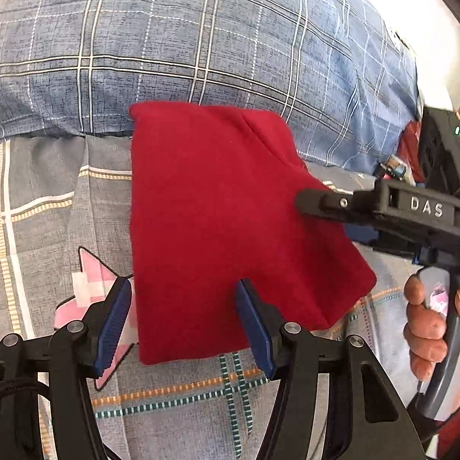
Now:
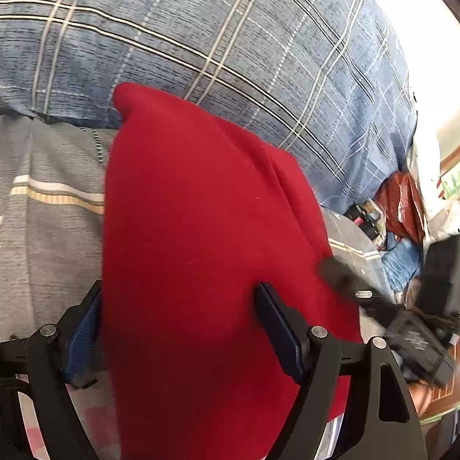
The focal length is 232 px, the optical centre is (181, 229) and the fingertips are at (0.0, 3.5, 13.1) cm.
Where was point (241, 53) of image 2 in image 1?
[219, 56]
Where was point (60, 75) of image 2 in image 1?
[97, 103]
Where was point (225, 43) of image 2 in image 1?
[204, 52]
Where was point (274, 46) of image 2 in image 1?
[244, 42]
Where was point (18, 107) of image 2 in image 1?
[71, 130]
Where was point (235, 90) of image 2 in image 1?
[225, 85]
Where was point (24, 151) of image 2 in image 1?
[84, 155]
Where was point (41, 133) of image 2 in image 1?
[93, 143]
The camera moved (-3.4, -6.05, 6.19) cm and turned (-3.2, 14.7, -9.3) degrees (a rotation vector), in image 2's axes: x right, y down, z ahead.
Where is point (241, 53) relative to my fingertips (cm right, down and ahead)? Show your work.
Same point in image 1: (219, 56)
Lens distortion: too large to triangulate
Depth ≈ 17.9 cm
Right of the camera ≈ 6.1 cm
Down from the camera ≈ -17.8 cm
From the fingertips = (right, down, depth) - fingertips = (6.1, -17.8, 17.9) - (0.0, 3.5, 13.1) = (6.1, -21.3, 4.8) cm
Between the fingers? no
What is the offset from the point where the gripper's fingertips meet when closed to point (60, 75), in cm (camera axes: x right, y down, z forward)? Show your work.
Same point in image 1: (97, 103)
Lens distortion: too large to triangulate
Depth ≈ 14.7 cm
Right of the camera ≈ -10.5 cm
Down from the camera ≈ -13.3 cm
From the fingertips = (right, down, depth) - fingertips = (-10.5, -13.3, 14.7) - (0.0, 3.5, 13.1) = (-10.5, -16.8, 1.6) cm
Between the fingers? no
